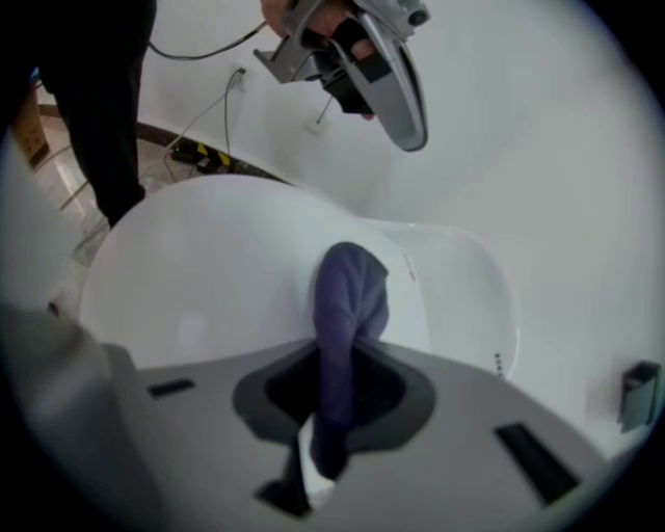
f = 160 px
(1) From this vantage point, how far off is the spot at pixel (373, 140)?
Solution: I'd estimate 55.0 cm.
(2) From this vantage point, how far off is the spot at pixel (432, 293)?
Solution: I'd estimate 27.8 cm.
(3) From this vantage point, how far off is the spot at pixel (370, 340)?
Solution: I'd estimate 9.6 cm.
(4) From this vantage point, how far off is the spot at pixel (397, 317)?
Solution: I'd estimate 20.1 cm.
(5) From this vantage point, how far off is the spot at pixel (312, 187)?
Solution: I'd estimate 74.1 cm.
